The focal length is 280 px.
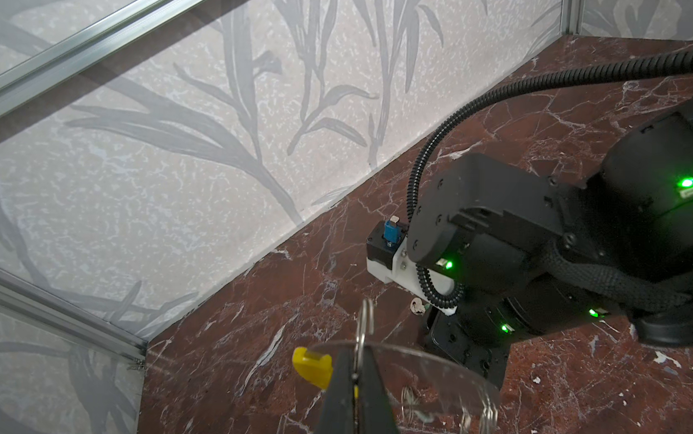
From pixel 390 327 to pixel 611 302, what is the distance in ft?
0.88

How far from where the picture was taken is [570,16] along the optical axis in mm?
647

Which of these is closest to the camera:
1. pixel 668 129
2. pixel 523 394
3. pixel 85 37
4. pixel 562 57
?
pixel 668 129

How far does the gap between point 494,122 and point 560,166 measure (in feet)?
0.54

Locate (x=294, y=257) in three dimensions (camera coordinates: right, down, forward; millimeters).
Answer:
(-96, 70, 539)

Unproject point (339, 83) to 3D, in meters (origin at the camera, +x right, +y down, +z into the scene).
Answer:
(-0.012, -0.236, 0.522)

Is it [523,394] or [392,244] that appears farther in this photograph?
[523,394]

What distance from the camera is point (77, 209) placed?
17.41 inches

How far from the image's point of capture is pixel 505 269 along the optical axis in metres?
0.15

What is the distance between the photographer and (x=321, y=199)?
62.1 cm

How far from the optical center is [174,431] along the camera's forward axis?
418 millimetres

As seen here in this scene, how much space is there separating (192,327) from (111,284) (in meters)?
0.15

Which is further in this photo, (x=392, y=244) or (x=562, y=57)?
(x=562, y=57)

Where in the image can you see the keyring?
(365, 321)

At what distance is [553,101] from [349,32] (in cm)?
40.7

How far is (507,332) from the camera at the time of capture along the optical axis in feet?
0.66

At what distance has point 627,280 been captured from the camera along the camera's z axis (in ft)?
0.40

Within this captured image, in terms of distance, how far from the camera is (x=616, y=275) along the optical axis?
0.12 metres
